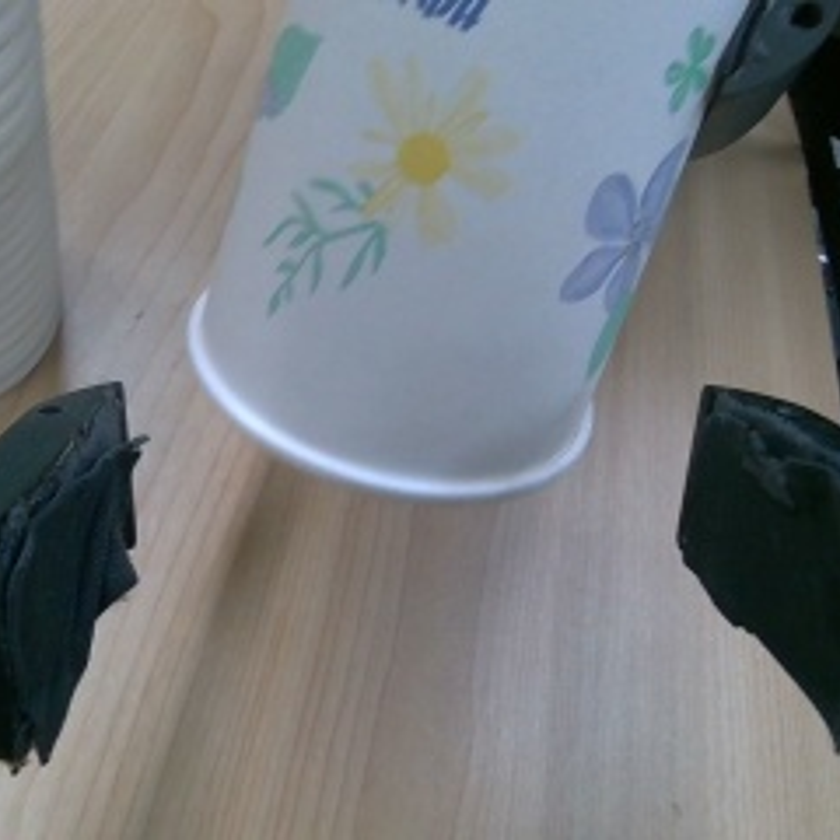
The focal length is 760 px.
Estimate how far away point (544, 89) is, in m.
0.080
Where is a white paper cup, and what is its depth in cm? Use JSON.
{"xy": [477, 127], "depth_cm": 8.2}
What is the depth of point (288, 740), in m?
0.160
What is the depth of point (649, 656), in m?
0.190
